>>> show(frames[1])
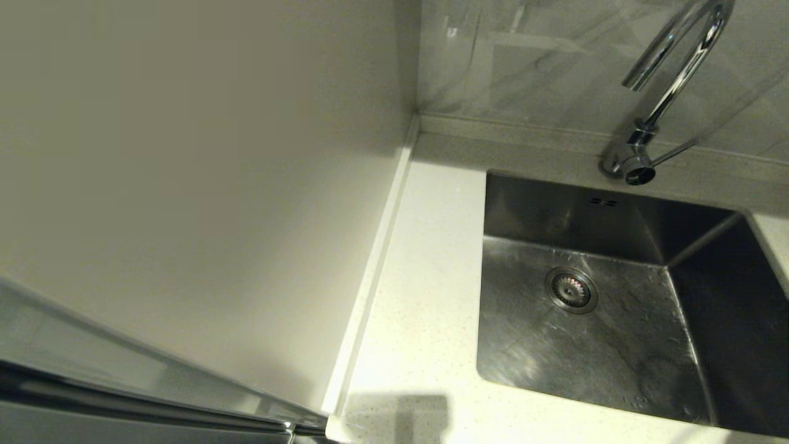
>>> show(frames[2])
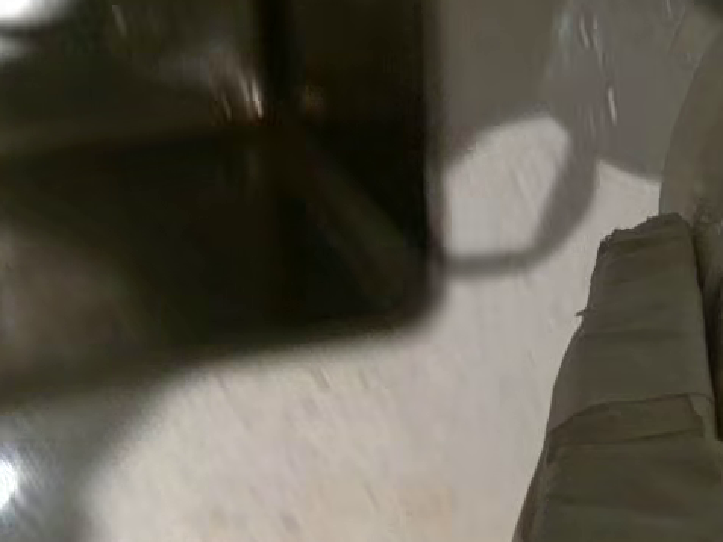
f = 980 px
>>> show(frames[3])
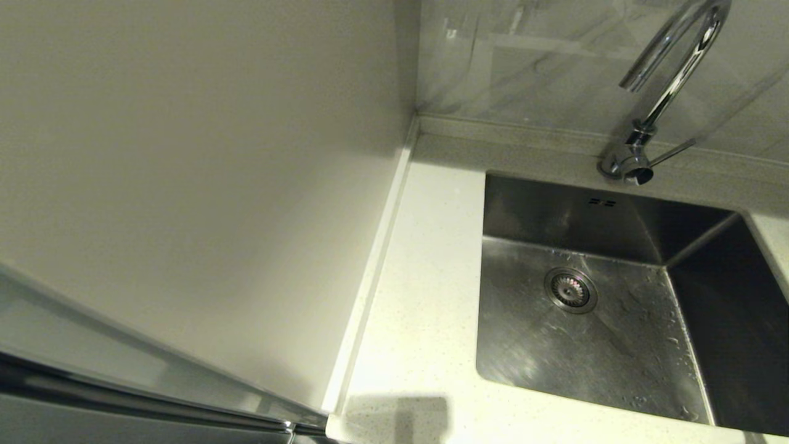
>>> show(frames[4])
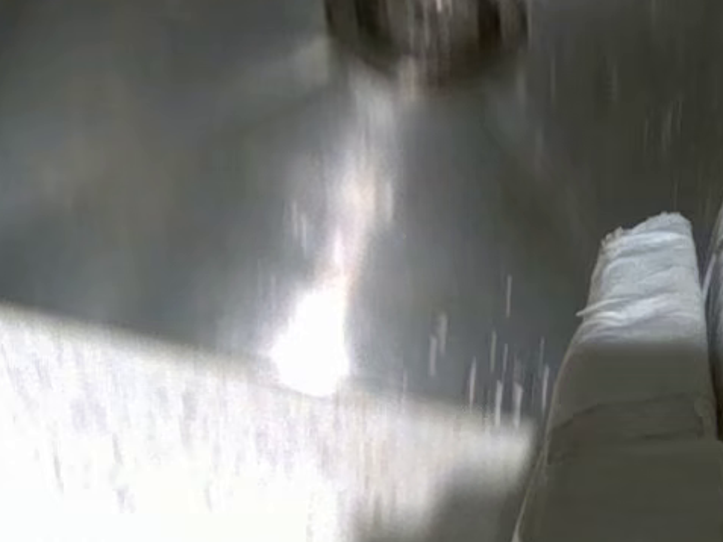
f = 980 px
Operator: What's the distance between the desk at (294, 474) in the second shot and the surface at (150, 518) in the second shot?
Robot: Around 4.0 cm, point to point.
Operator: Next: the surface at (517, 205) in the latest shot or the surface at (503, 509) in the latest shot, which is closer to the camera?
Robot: I'd say the surface at (503, 509) in the latest shot.
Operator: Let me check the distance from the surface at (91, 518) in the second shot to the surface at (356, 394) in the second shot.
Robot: Straight line: 7.7 cm.
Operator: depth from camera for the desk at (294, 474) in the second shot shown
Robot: The desk at (294, 474) in the second shot shown sits about 29.6 cm away.
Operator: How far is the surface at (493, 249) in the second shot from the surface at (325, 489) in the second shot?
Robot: I'd say 8.8 cm.
